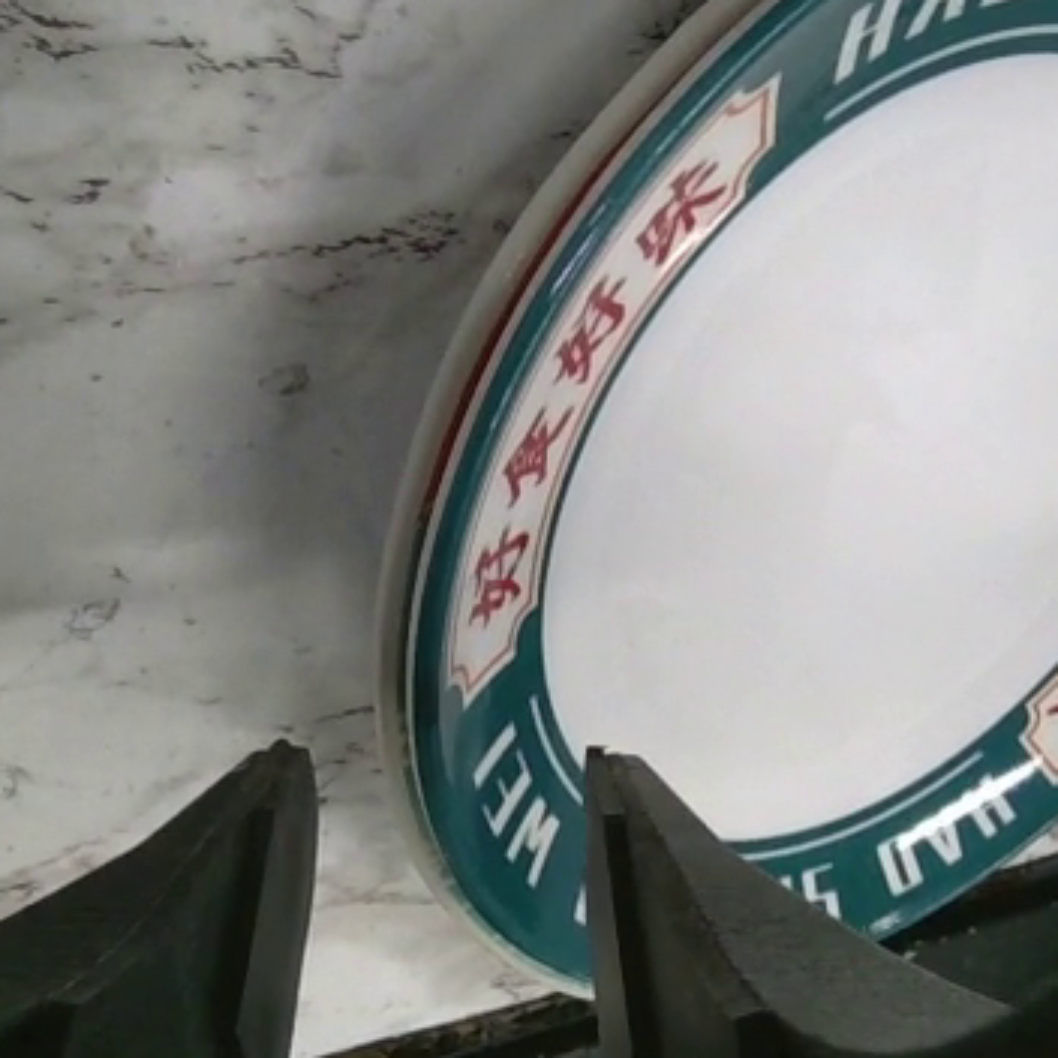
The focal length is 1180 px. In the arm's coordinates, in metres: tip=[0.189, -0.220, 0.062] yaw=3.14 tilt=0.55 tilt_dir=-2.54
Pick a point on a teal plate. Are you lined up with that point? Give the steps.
Teal plate: at (915, 407)
Spot straight below the gripper: (406, 724)
Error right in the image ≈ 0.103 m
Error up in the image ≈ 0.020 m
Image right, in the arm's axes = (cos(yaw), sin(yaw)) = (cos(3.14), sin(3.14)) = (-1.000, 0.002)
Image up, in the arm's axes = (-sin(yaw), cos(yaw)) = (-0.002, -1.000)
Move = error right × image right + error up × image up = 0.103 × (-1.000, 0.002) + 0.020 × (-0.002, -1.000) = (-0.103, -0.020) m
Target = tip + move = (0.189, -0.220) + (-0.103, -0.020) = (0.086, -0.240) m
Distance to move = √((-0.103)² + (-0.020)²) = 0.105 m
Lined up (within 0.02 m)? 0.105 ≥ 0.02, so no
